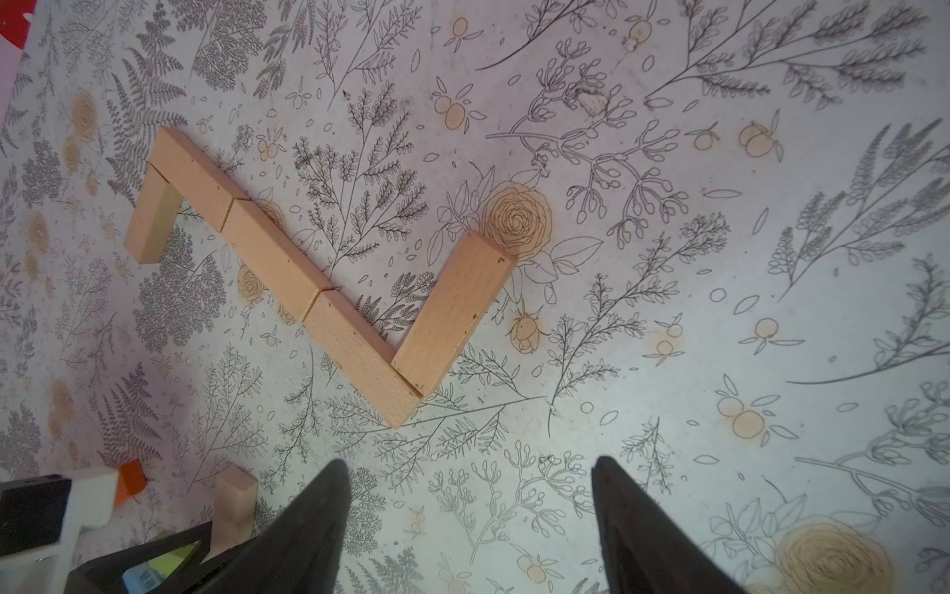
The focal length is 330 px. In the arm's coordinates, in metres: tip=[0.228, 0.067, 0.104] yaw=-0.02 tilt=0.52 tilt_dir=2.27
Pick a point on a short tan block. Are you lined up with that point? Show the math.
Short tan block: pixel (473, 277)
Where the gripper would land: (533, 375)
Gap right in the image ≈ -0.030 m
Gap up in the image ≈ 0.051 m
Image right, in the arm's axes = (cos(yaw), sin(yaw)) = (cos(-0.02), sin(-0.02)) = (1.000, -0.020)
Image up, in the arm's axes = (-sin(yaw), cos(yaw)) = (0.020, 1.000)
Move = gap right * image right + gap up * image up = -0.030 * (1.000, -0.020) + 0.051 * (0.020, 1.000) = (-0.029, 0.052) m
Target = tip + move = (0.228, 0.067) + (-0.029, 0.052) = (0.199, 0.119) m
Distance to move = sqrt((-0.029)^2 + 0.052^2) = 0.060 m
Lined up (within 0.02 m)? 0.060 >= 0.02, so no
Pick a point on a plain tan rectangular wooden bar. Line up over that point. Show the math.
Plain tan rectangular wooden bar: pixel (183, 164)
Where the gripper would land: (533, 375)
Gap right in the image ≈ -0.255 m
Gap up in the image ≈ 0.125 m
Image right, in the arm's axes = (cos(yaw), sin(yaw)) = (cos(-0.02), sin(-0.02)) = (1.000, -0.020)
Image up, in the arm's axes = (-sin(yaw), cos(yaw)) = (0.020, 1.000)
Move = gap right * image right + gap up * image up = -0.255 * (1.000, -0.020) + 0.125 * (0.020, 1.000) = (-0.253, 0.130) m
Target = tip + move = (0.228, 0.067) + (-0.253, 0.130) = (-0.025, 0.197) m
Distance to move = sqrt((-0.253)^2 + 0.130^2) = 0.284 m
Lined up to begin with (within 0.02 m)? 0.284 >= 0.02, so no
